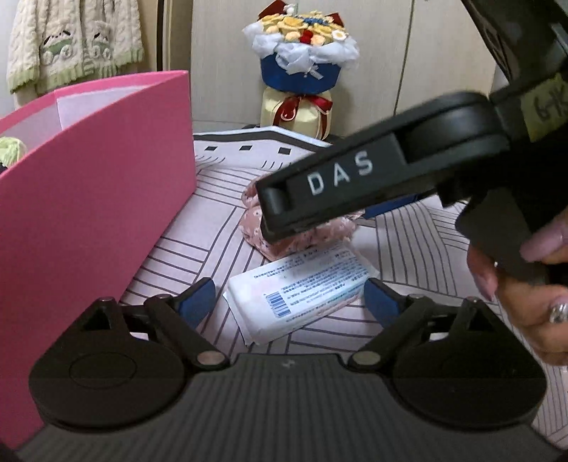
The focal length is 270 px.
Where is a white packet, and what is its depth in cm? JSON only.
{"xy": [298, 295], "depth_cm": 14.5}
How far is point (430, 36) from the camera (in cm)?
60.2
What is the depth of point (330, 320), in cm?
15.5
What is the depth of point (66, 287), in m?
0.094
